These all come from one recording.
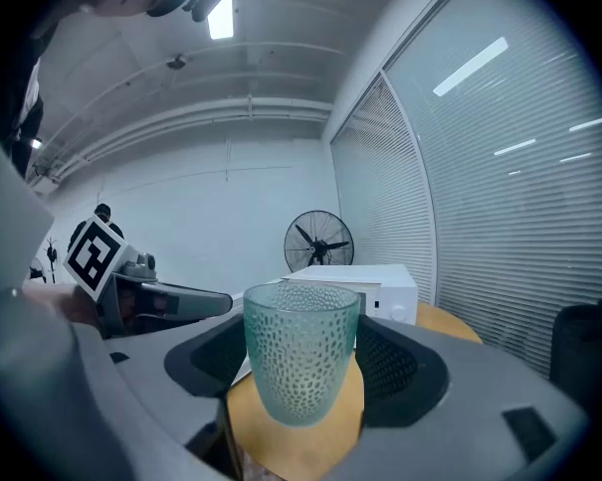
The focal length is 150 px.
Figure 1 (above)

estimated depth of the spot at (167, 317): 0.1 metres.
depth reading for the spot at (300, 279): 0.5 metres.
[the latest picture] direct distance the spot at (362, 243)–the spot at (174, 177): 2.5 metres.
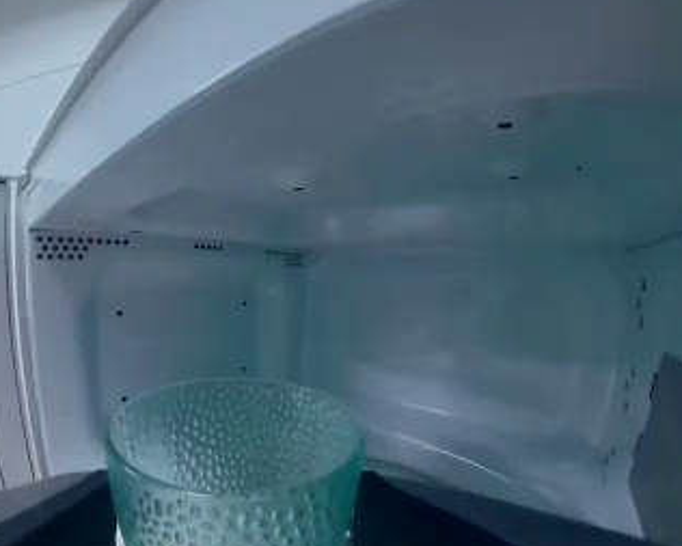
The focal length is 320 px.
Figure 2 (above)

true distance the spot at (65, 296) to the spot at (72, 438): 0.1 metres.
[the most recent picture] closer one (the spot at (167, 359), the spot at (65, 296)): The spot at (65, 296).
